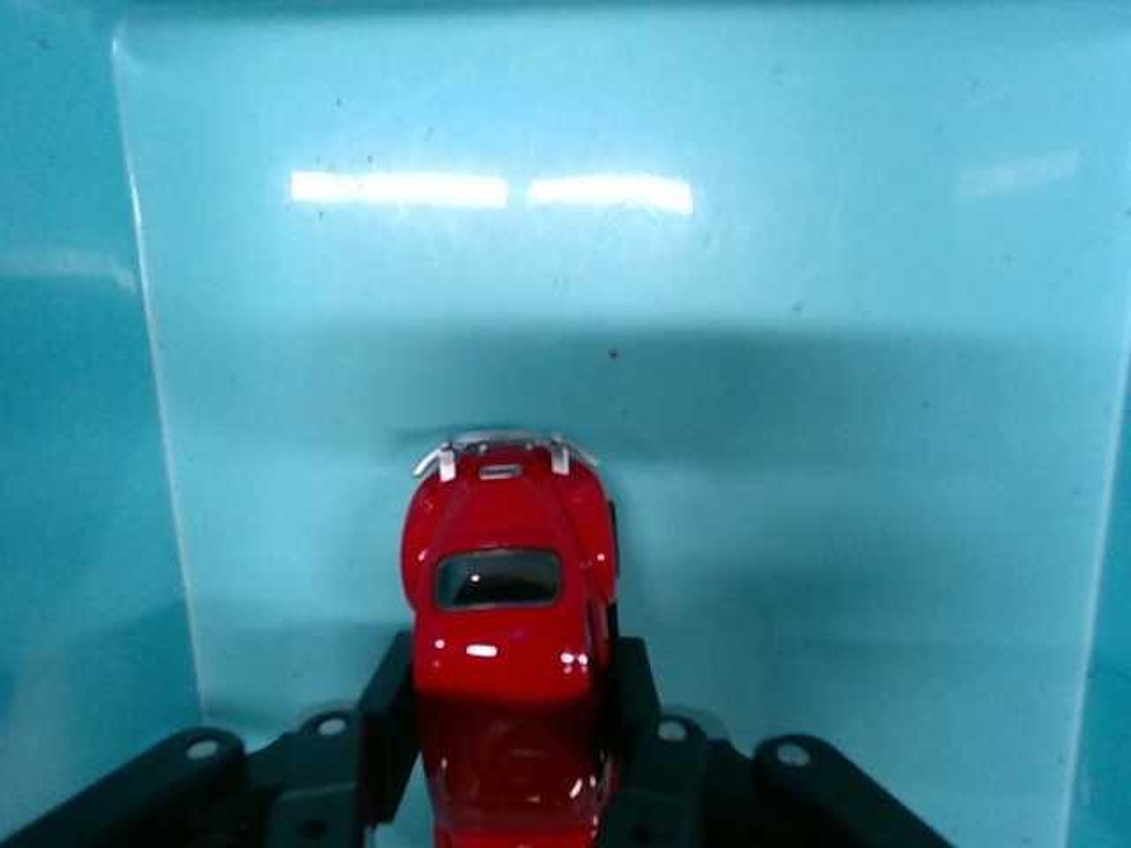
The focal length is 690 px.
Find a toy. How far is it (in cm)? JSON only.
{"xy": [509, 575], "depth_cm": 12.8}
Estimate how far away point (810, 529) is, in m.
0.157
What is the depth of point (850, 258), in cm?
14.5
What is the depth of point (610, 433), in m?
0.154
